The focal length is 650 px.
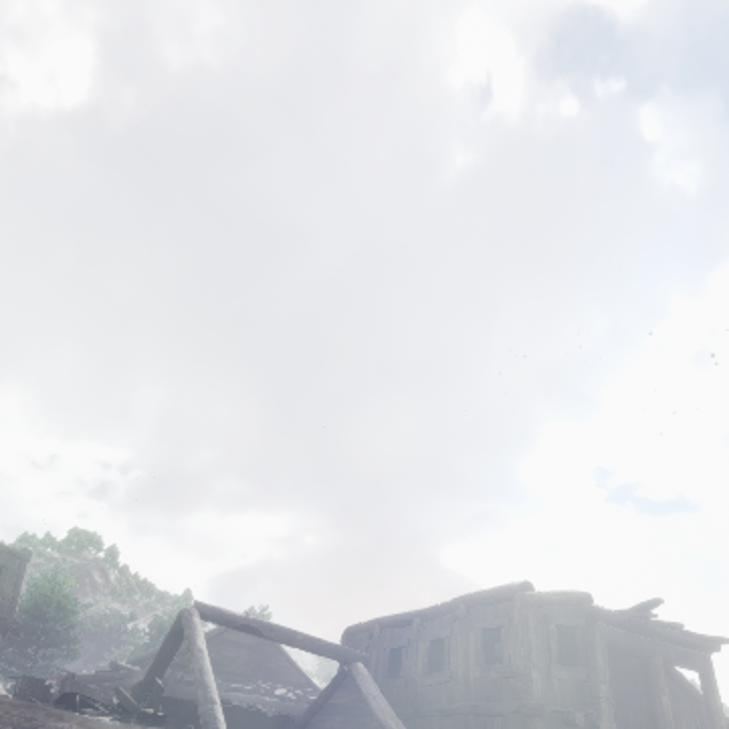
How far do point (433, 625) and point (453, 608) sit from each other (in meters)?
1.09

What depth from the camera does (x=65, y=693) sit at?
11.2 m

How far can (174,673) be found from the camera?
24.7 m

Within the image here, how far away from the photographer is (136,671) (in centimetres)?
2821

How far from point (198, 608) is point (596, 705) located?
1019 centimetres

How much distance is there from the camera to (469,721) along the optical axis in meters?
15.9

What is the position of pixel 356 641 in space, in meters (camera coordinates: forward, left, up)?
(21.79, 0.34, -9.96)

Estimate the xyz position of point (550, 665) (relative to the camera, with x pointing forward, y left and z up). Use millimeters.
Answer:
(15396, -4465, -7494)

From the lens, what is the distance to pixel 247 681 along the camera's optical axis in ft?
91.2

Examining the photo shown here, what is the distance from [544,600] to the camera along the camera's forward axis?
1626 centimetres

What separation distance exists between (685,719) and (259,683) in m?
16.9

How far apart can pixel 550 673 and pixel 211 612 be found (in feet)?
28.0

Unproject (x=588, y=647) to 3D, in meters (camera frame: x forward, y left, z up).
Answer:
(16.40, -5.70, -7.46)

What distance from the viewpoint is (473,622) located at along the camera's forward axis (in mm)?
17265

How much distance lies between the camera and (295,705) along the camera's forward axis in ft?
89.1

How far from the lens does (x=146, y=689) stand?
16326mm
